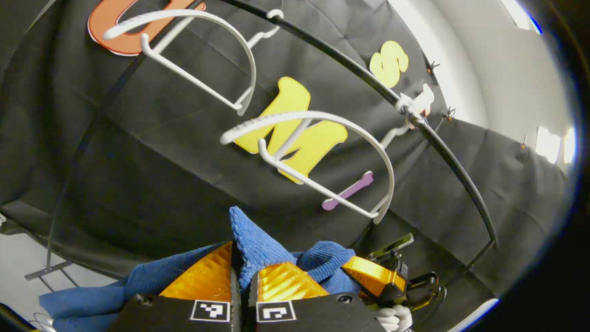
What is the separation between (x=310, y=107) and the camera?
2.149ft

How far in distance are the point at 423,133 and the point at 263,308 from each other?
316 mm

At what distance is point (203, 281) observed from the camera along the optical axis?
87 mm

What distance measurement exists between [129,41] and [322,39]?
1.870ft

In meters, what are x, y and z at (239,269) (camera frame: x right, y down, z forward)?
(-0.027, 0.066, 0.106)

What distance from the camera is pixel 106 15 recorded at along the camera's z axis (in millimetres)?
267

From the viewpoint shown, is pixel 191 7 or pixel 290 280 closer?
pixel 290 280

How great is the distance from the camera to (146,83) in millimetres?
420

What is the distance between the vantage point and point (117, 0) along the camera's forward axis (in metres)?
0.258

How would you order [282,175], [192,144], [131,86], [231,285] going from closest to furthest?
[231,285], [131,86], [192,144], [282,175]

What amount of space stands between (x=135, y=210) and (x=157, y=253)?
28.9 centimetres

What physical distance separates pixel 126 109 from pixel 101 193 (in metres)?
0.348

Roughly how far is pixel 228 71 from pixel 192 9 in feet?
0.818

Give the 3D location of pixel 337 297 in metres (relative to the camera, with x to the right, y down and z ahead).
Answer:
(0.022, 0.062, 0.075)

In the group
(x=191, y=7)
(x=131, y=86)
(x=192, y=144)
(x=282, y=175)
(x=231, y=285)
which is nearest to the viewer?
(x=231, y=285)

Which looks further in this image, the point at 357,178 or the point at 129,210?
the point at 357,178

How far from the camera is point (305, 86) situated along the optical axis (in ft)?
2.028

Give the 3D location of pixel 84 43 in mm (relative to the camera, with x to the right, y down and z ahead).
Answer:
(-536, -368, 274)

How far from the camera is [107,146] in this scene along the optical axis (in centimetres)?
44.0

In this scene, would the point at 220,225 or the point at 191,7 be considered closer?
the point at 191,7

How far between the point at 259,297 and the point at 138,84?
585 mm

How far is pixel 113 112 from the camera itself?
408 millimetres

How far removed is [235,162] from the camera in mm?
631
